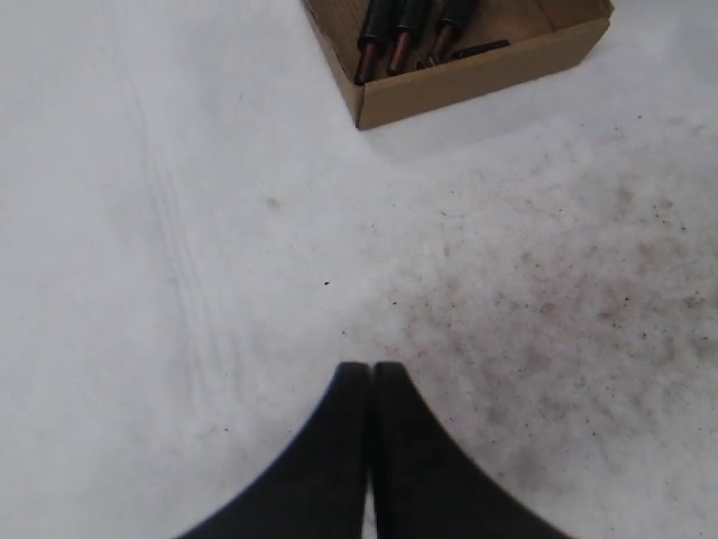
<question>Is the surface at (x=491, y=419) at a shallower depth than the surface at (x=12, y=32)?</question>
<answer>yes</answer>
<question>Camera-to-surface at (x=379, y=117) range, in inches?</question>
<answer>~12.4 inches</answer>
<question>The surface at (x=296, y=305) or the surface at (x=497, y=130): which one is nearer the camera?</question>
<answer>the surface at (x=296, y=305)</answer>
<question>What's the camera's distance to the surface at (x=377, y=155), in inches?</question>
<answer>~12.5 inches</answer>
